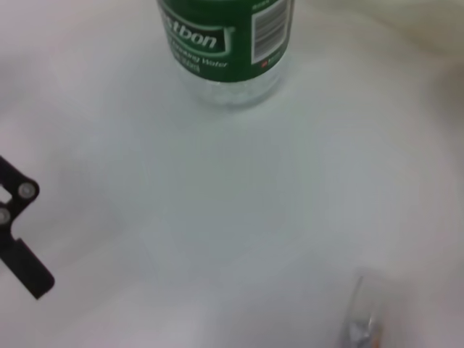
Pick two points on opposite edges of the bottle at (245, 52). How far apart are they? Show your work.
Physical span ~ 5.2 cm
Opposite edges: (172, 52), (285, 52)
Span in pixels = 285 - 172 = 113 px
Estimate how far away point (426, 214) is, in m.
0.209
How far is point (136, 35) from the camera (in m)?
0.250
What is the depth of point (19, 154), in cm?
22.6
